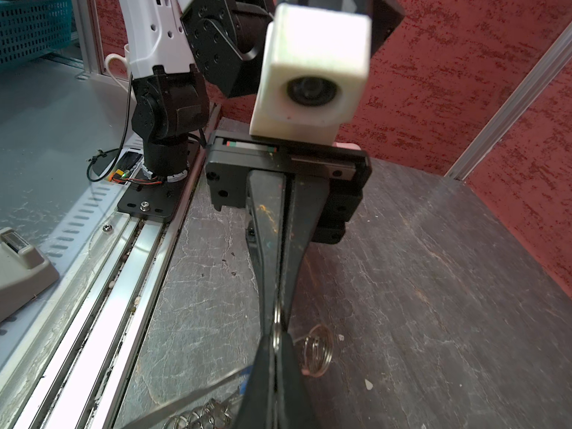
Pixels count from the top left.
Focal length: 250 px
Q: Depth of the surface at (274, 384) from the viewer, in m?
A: ~0.079 m
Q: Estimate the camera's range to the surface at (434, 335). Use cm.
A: ~34.3 cm
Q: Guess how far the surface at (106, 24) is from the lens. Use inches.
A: ~19.9 in
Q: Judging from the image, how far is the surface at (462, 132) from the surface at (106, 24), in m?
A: ~0.920 m
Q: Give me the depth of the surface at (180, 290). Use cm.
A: ~27.3 cm
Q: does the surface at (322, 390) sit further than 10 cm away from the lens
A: yes
